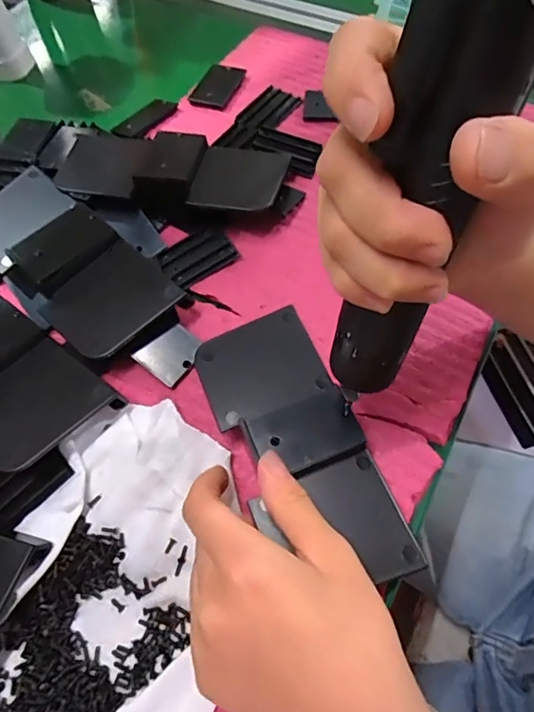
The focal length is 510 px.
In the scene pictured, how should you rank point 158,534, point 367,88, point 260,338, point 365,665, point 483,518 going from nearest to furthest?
point 367,88 < point 365,665 < point 158,534 < point 260,338 < point 483,518

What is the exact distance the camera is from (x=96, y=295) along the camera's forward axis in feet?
1.106

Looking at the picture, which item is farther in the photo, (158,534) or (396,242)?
(158,534)

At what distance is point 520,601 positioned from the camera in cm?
44.0

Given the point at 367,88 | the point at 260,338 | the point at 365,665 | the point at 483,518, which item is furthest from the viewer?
the point at 483,518

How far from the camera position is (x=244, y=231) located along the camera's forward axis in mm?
379

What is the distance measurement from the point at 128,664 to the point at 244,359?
16.5cm

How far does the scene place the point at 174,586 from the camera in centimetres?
26.9

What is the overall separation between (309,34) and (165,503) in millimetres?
471

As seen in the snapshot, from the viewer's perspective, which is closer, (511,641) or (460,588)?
(511,641)

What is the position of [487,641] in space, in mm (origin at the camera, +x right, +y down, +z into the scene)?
(190, 246, 440)

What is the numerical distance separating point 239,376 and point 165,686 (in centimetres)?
15.7

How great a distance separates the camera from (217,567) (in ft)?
0.695

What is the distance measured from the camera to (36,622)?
263 mm

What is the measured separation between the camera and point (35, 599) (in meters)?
0.264

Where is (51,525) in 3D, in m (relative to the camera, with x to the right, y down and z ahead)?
(-0.114, 0.089, 0.281)

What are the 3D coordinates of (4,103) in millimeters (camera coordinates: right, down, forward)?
(-247, -239, 484)

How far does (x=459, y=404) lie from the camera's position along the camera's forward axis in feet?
0.994

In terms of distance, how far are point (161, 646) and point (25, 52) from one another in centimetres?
52.5

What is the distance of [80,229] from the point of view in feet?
1.093

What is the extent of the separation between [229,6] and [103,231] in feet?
1.210

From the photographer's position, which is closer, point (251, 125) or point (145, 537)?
point (145, 537)

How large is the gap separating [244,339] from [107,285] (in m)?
0.101
